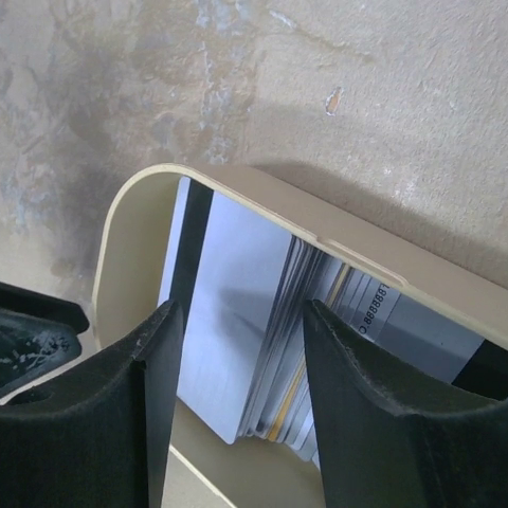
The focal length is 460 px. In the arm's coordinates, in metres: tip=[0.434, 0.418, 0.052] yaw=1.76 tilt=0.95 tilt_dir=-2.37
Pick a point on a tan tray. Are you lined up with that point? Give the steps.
Tan tray: pixel (252, 470)
Spot straight below the gripper: (254, 304)
Offset right in the image: about -0.003 m
Offset up in the image: about -0.065 m
Image right, in the arm's axes = (cos(yaw), sin(yaw)) = (cos(1.76), sin(1.76)) = (-0.188, 0.982)
Image up, in the arm's axes = (-sin(yaw), cos(yaw)) = (-0.982, -0.188)
Move = offset right * image right + offset up * image up = -0.003 * (-0.188, 0.982) + (-0.065) * (-0.982, -0.188) = (0.064, 0.009) m
Target = tip + move = (0.434, 0.418) + (0.064, 0.009) = (0.498, 0.427) m
Length of the move = sqrt(0.064^2 + 0.009^2) = 0.065 m
Lined up (within 0.02 m)? 0.065 >= 0.02, so no
